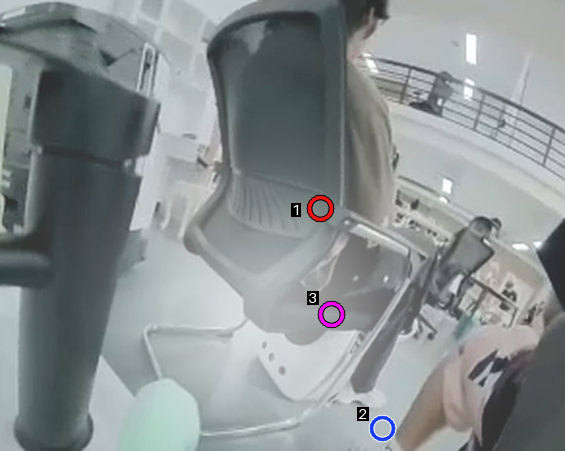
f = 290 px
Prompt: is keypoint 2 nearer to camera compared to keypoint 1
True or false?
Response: False

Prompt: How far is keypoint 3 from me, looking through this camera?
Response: 69.9 cm

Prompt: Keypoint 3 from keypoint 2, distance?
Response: 79.5 cm

